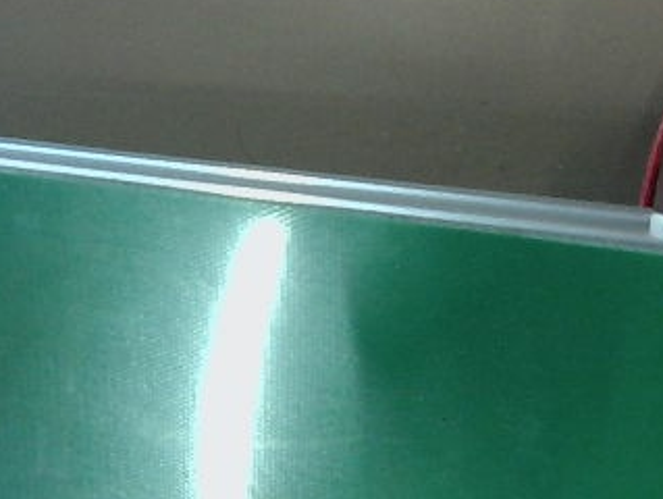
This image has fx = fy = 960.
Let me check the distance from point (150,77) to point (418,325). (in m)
0.118
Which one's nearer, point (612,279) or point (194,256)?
point (612,279)
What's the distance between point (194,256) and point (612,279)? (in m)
0.074
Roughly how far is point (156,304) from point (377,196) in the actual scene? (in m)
0.048
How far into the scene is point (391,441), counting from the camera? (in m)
0.175
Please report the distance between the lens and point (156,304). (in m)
0.184
